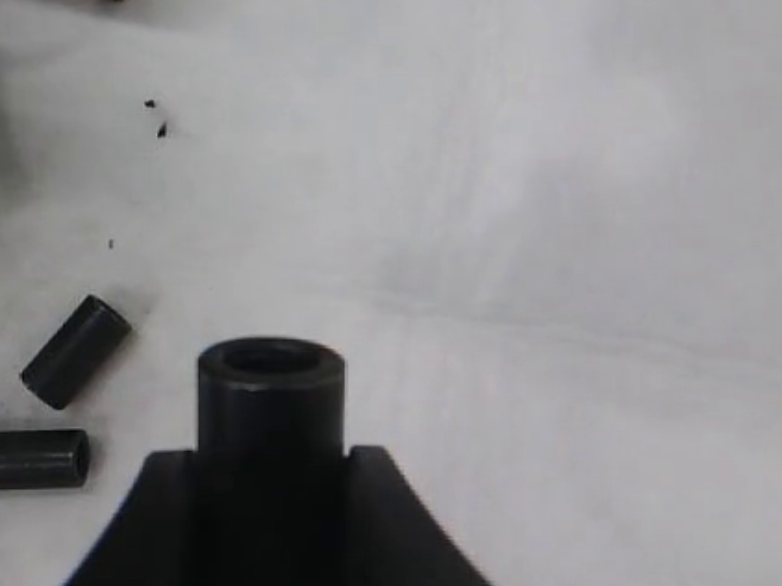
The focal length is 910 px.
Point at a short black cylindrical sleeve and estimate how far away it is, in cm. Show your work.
Pixel: (271, 560)
Opposite edges: (196, 496), (341, 499)
Size in the image = sqrt((341 - 196)^2 + (499 - 496)^2) = 145 px
Actual size: about 1.7 cm
Distance from the camera = focal length * actual size / size in the image = 910 * 1.7 / 145 = 10.7 cm
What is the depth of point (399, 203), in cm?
29.9
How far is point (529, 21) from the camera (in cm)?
30.6
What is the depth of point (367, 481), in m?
0.105
